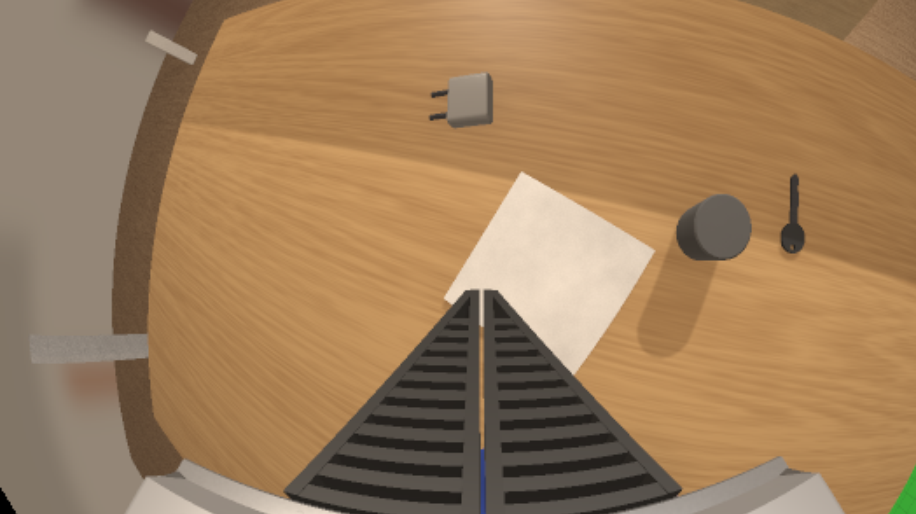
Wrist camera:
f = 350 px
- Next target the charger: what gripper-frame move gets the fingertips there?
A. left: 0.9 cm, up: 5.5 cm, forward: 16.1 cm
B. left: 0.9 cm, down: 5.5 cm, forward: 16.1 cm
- A
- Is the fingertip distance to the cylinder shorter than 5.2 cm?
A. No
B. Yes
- A
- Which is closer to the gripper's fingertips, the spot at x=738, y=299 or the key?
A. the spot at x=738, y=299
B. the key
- A
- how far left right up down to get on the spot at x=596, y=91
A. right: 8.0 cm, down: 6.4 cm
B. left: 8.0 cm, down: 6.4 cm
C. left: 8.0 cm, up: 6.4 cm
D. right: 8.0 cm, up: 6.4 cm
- D
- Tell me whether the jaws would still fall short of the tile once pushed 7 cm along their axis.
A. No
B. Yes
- B
